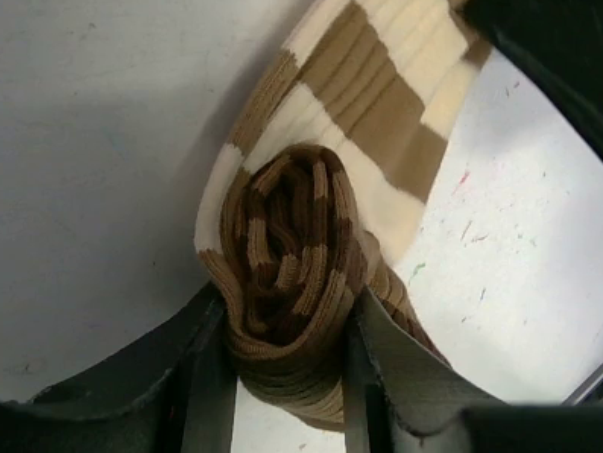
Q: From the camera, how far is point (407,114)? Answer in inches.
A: 7 in
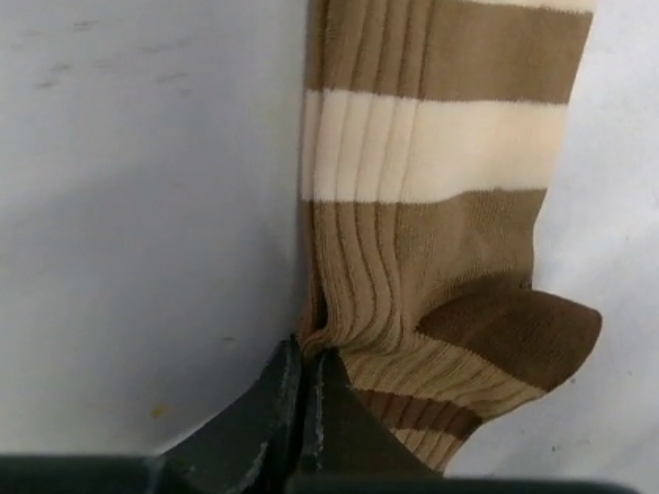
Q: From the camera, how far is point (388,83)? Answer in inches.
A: 5 in
